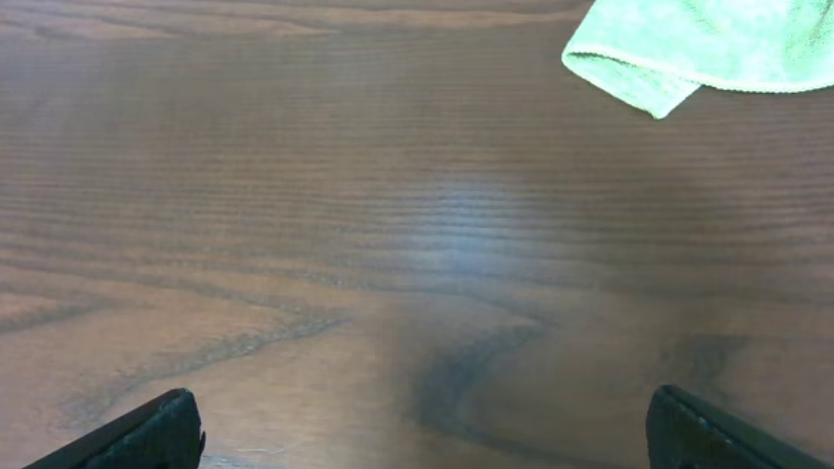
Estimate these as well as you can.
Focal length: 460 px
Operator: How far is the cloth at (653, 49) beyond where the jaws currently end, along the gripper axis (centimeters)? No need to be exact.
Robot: 19 centimeters
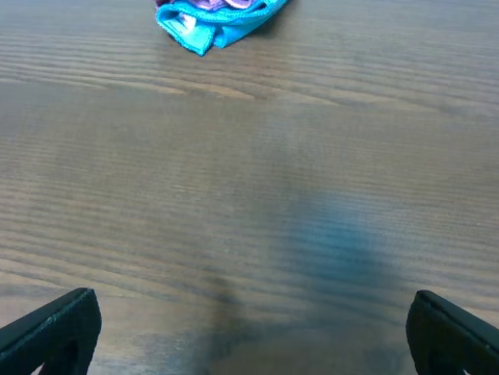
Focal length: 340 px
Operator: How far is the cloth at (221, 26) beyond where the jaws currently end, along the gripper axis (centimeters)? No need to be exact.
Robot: 29 centimeters
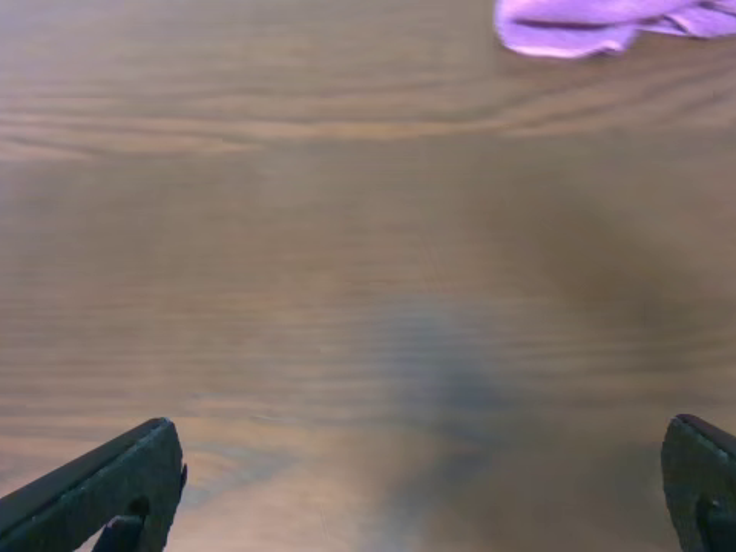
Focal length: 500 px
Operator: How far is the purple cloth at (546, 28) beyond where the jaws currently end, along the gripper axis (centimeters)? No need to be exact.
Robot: 29 centimeters
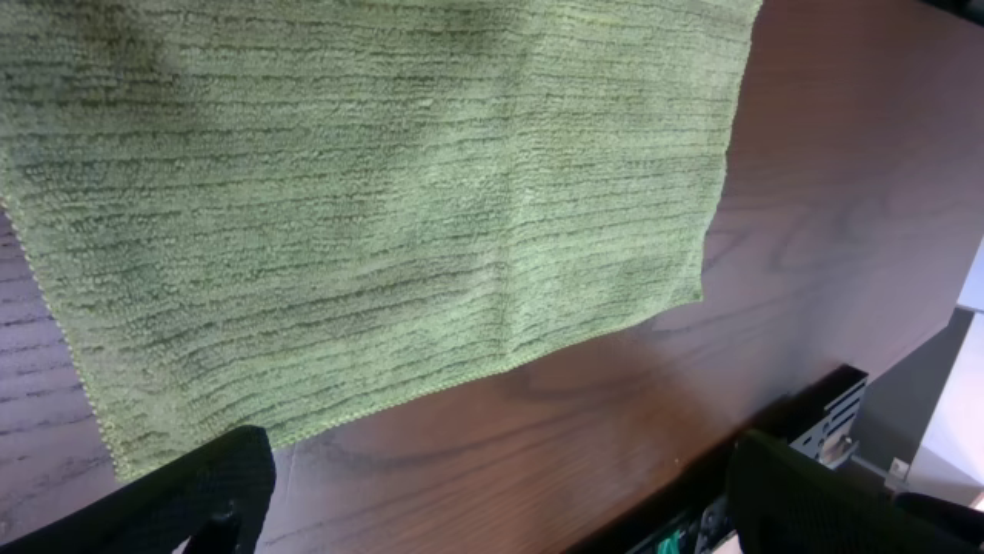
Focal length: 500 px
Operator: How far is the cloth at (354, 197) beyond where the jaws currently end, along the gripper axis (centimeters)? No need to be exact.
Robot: 10 centimeters
